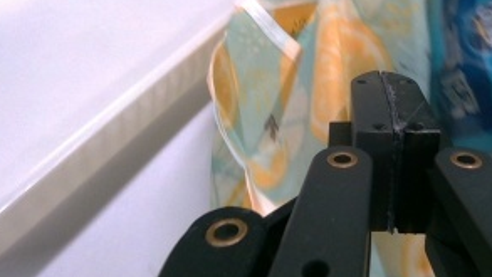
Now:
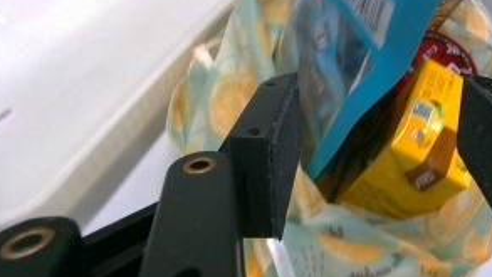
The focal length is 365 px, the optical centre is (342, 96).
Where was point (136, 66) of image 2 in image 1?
[150, 36]
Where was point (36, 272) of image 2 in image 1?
on the gripper
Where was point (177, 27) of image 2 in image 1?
out of view
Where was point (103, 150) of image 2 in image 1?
[87, 153]
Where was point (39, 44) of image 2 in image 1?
out of view
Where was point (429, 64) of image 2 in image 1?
out of view
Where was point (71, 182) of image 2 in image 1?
[23, 203]
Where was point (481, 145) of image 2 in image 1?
on the gripper
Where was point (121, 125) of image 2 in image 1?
[122, 117]
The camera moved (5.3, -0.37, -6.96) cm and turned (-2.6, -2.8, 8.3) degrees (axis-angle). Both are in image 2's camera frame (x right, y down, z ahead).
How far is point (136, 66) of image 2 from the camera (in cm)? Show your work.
In image 1: (150, 36)
Lens distortion: small
Without the rotation = (150, 36) rotated by (2.6, 2.8, -8.3) degrees = (163, 47)
Disparity in x = 163 - 136 = 27 px
Pixels from centre = 163 - 342 = -179 px
Depth = (focal length × move right - pixels from centre × move ahead) / disparity = (365 × 5.3 - (-179) × (-6.96)) / 27 = (1934.5 - 1245.84) / 27 = 688.66 / 27 = 25.5 cm
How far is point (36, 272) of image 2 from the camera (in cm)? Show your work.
In image 1: it moves with the camera, so can't triangulate
Estimated depth ≈ 4.8 cm
